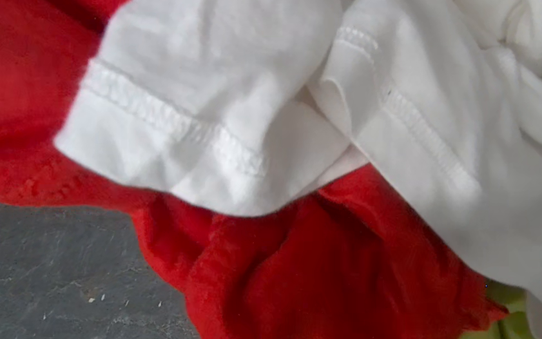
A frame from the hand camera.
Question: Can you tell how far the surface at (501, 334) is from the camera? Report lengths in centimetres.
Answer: 22.2 centimetres.

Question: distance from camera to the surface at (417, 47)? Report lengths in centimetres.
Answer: 14.2 centimetres.

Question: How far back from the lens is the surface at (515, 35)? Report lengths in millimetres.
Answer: 182 millimetres.

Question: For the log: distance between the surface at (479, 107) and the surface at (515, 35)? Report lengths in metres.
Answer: 0.063 metres.

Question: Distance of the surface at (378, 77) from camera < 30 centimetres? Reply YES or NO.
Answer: YES.

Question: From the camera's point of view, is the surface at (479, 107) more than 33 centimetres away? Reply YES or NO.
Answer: NO.

